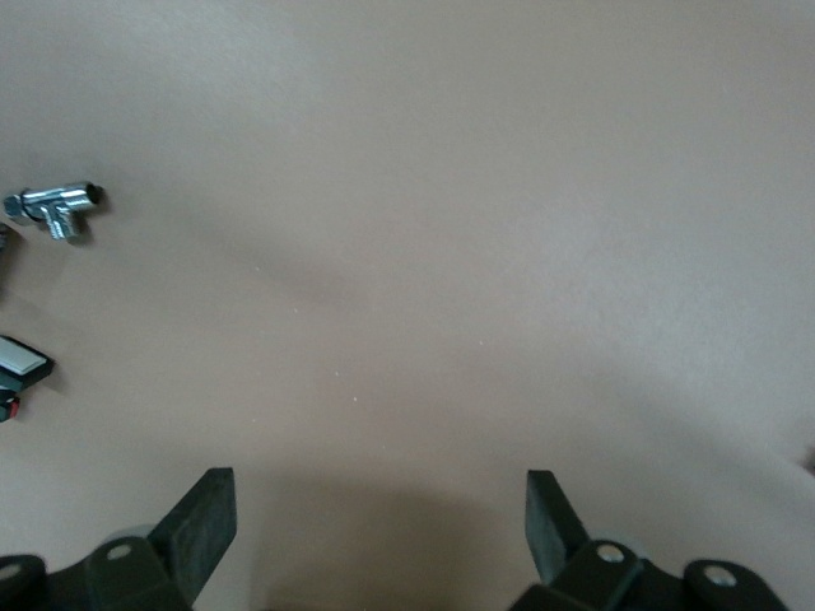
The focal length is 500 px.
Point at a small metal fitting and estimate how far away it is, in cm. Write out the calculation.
Position in the image: (52, 206)
Edges: (13, 218), (93, 208)
Apparent size = sqrt((93 - 13)^2 + (218 - 208)^2) = 81 px
Actual size ≈ 5.4 cm
Depth = focal length * actual size / apparent size = 500 * 5.4 / 81 = 33.3 cm
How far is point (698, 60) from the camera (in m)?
0.347
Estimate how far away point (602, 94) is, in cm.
35.1
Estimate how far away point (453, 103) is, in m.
0.352
